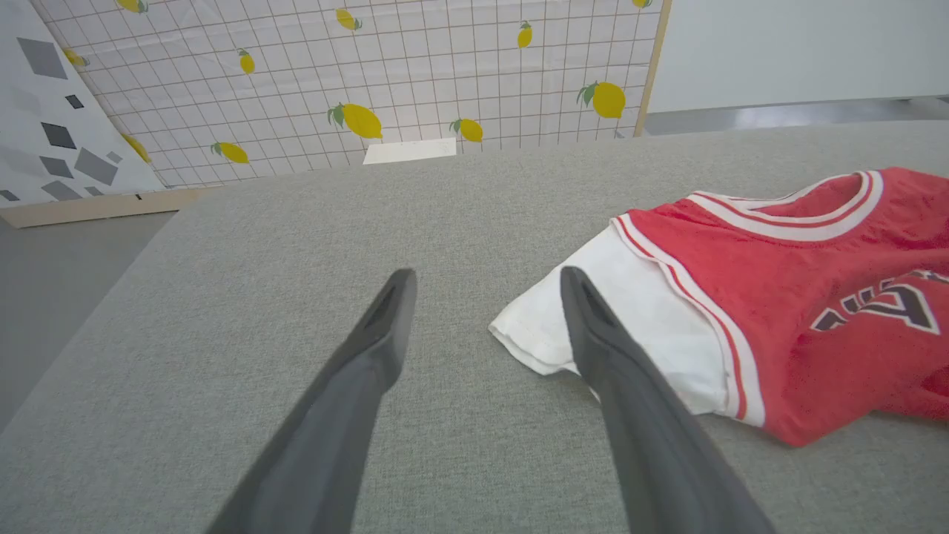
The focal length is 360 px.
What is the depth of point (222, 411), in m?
0.20
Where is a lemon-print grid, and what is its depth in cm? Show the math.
Position in the image: (371, 74)
Edges: (93, 93), (643, 93)
Apparent size = 643 - 93 = 550 px
Actual size: about 126.9 cm
Depth = focal length * actual size / apparent size = 360 * 126.9 / 550 = 83.1 cm
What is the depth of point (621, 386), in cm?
6.9
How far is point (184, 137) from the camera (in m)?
0.86
